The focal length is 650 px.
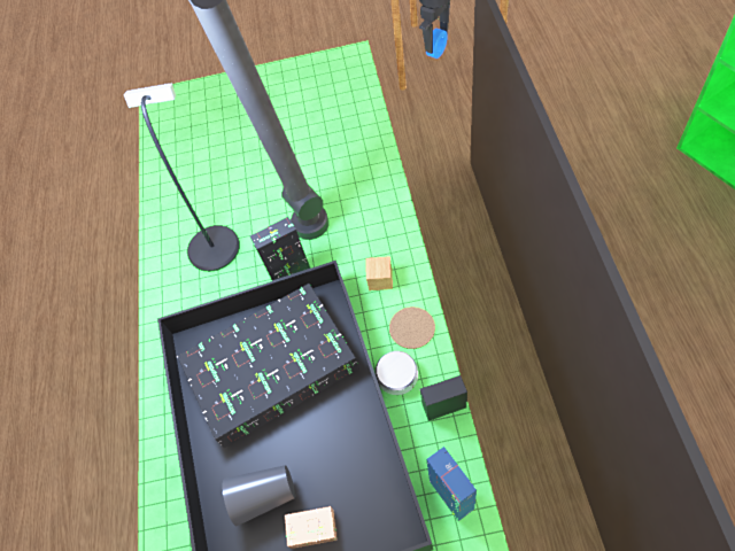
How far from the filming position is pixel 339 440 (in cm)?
126.9

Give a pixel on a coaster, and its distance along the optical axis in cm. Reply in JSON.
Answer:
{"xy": [411, 327], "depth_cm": 137.2}

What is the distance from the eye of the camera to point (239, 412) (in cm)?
125.9

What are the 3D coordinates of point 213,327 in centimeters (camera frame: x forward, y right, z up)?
(142.9, -34.1, -11.5)

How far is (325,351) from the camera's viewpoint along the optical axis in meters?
1.302

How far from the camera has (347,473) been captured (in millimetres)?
1235

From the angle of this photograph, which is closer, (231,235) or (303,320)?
(303,320)

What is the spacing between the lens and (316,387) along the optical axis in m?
1.298

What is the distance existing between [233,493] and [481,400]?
0.983 m

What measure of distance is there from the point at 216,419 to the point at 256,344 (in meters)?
0.168

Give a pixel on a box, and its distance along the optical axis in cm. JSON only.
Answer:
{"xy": [451, 483], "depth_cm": 104.4}

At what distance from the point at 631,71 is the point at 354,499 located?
2093mm

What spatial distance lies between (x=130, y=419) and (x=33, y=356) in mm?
455

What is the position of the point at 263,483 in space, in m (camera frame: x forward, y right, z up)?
(1.165, -0.187, -0.375)

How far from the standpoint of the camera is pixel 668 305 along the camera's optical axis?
2.030m

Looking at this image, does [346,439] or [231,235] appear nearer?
[346,439]

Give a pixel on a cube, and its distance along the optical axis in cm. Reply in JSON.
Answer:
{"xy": [379, 273], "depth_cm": 139.1}

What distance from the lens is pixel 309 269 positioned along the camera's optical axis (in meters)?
1.391

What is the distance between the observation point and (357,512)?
1.197m

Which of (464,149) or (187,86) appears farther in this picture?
(464,149)
